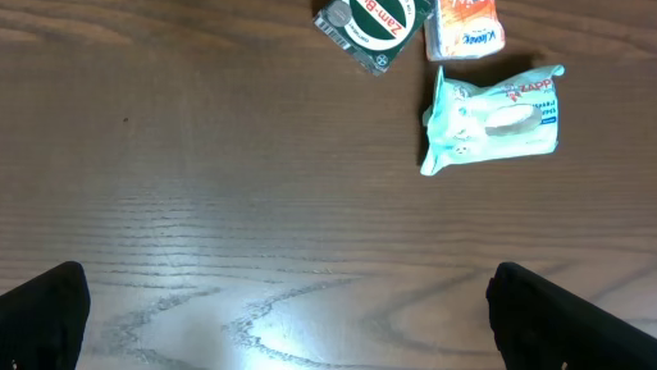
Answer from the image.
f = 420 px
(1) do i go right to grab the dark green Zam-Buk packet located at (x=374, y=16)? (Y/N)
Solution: Y
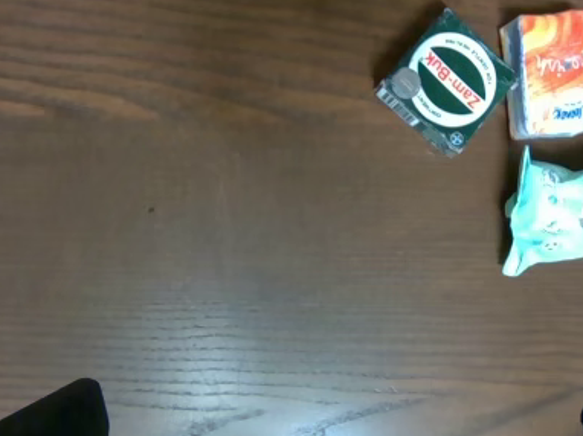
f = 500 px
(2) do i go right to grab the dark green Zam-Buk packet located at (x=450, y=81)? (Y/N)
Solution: Y
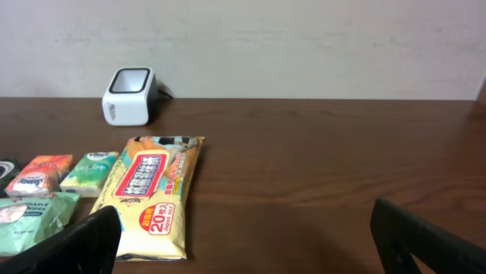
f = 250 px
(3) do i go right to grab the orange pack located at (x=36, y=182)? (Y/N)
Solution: N
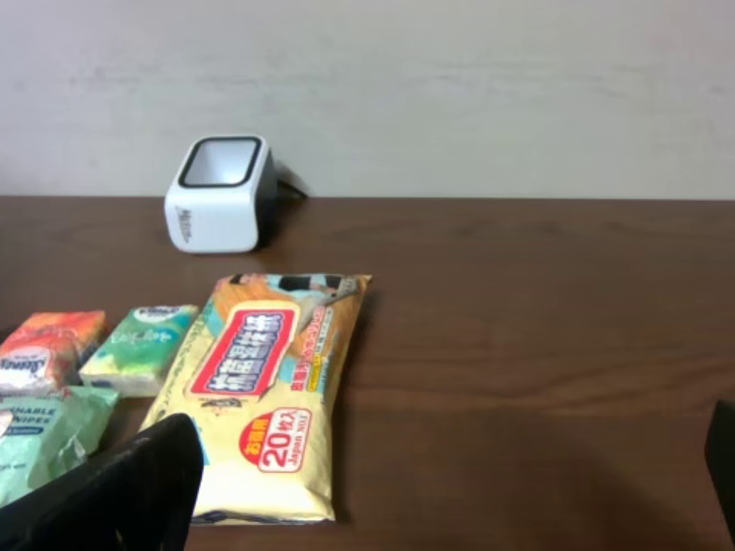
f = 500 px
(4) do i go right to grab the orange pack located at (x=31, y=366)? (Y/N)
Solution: N
